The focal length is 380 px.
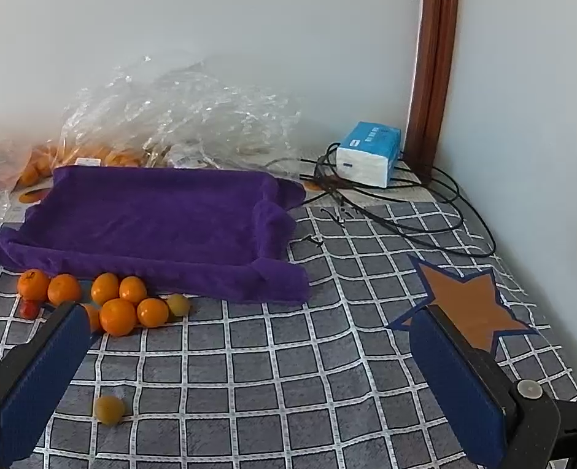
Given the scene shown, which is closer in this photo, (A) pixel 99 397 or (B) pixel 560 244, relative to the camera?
(A) pixel 99 397

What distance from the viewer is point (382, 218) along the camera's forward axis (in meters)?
0.55

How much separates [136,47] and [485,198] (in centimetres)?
66.2

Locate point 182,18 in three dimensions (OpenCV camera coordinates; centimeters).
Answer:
(-17.6, -36.7, 55.1)

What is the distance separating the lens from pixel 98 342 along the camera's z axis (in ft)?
1.13

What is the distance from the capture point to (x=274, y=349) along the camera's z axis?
1.200ft

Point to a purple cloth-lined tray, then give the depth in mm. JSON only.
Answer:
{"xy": [169, 222], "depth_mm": 503}

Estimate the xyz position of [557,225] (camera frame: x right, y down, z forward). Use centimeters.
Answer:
(37.1, -0.2, 42.4)

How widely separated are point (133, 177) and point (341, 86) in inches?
16.47

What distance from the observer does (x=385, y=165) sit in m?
0.58

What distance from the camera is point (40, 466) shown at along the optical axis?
0.23 meters

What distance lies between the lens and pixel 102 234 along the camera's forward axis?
46.8cm

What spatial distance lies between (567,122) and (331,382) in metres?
0.43

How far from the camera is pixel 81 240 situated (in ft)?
1.49

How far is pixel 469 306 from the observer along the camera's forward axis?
410mm

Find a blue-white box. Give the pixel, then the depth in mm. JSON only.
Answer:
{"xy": [368, 146], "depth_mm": 603}

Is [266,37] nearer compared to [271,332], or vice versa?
[271,332]

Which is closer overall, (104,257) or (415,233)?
(104,257)

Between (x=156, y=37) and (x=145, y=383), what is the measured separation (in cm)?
54.7
